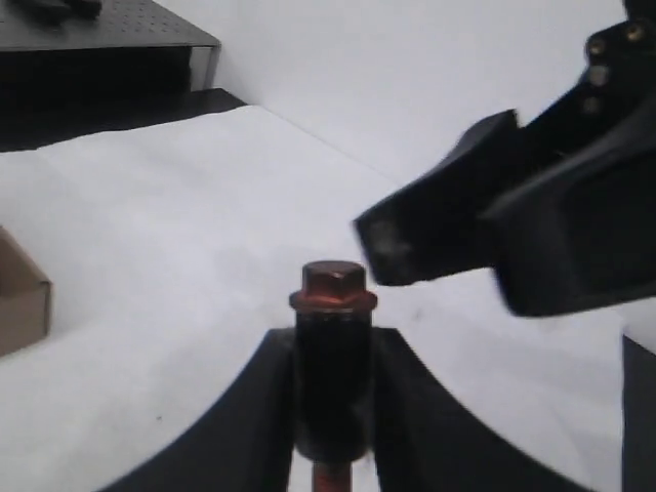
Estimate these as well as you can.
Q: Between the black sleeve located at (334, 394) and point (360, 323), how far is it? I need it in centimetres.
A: Approximately 1.5 cm.
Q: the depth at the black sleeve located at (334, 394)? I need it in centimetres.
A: Its depth is about 10.4 cm.
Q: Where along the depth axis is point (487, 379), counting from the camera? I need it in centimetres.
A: Estimated at 43.1 cm.
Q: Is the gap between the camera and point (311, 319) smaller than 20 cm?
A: yes
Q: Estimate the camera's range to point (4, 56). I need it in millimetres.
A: Point (4, 56) sits about 498 mm away.
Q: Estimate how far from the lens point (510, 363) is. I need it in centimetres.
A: About 45.7 cm.
